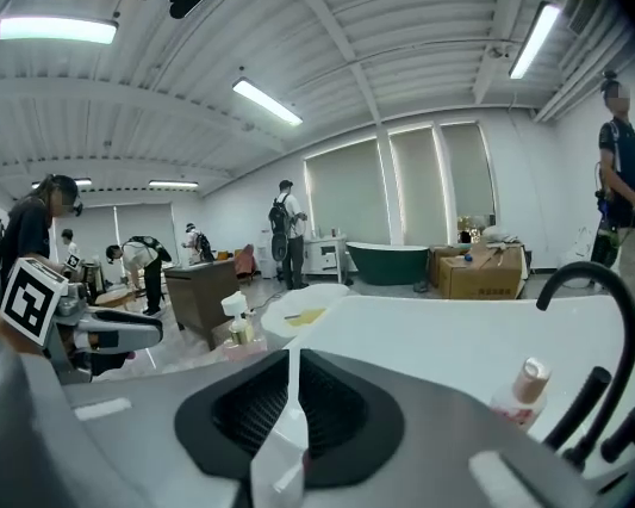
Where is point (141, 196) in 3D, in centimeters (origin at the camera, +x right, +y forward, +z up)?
(-447.5, 328.5, 156.6)

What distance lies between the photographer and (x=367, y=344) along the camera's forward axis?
2.608 ft

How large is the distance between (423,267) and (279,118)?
306.7cm

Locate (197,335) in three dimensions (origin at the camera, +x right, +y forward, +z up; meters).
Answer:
(-1.226, 1.511, -0.843)

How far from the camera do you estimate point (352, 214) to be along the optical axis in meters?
3.199

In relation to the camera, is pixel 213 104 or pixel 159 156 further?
pixel 159 156

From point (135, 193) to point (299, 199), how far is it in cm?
426.5

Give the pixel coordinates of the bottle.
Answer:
(237, 321)

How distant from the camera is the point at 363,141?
288.4 centimetres

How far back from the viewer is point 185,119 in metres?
1.767

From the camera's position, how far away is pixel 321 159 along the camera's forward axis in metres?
3.276

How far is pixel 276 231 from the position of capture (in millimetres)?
2573

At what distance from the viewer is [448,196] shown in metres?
2.429

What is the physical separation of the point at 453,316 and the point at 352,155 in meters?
3.114

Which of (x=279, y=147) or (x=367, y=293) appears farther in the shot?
(x=279, y=147)

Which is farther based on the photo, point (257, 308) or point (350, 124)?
point (350, 124)

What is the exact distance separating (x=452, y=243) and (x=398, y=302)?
2.536 m

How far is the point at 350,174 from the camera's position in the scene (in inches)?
121.85
